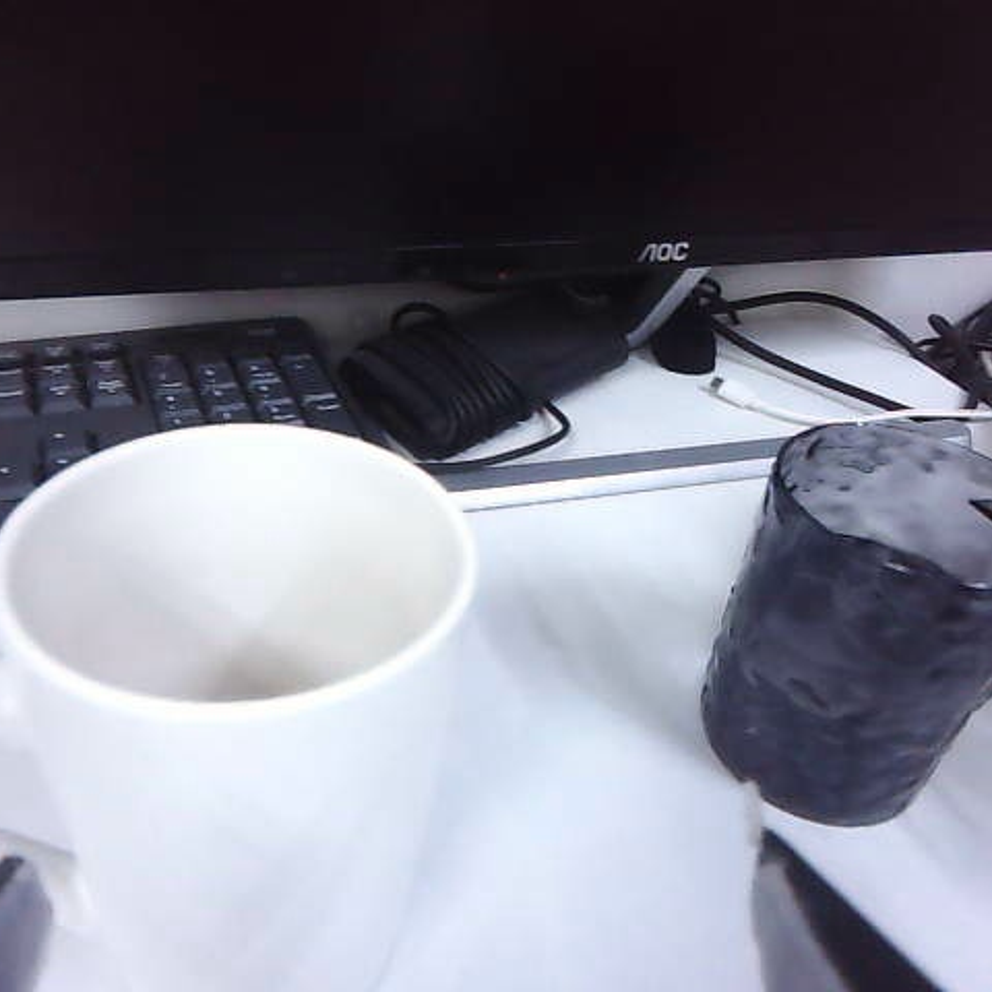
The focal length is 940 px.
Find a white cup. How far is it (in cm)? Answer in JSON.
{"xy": [226, 604], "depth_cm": 20.4}
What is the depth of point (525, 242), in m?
0.39
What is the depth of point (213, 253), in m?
0.35
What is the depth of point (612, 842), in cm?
27.1
